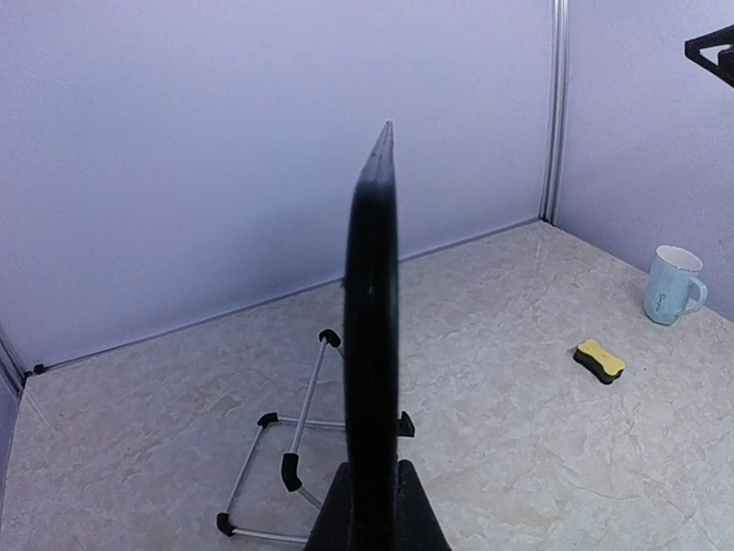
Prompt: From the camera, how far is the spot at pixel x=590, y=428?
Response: Depth: 396 mm.

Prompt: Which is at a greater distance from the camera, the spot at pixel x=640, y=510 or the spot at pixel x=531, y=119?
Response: The spot at pixel x=531, y=119, it's more distant.

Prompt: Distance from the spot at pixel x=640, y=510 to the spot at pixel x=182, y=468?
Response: I'd say 482 mm.

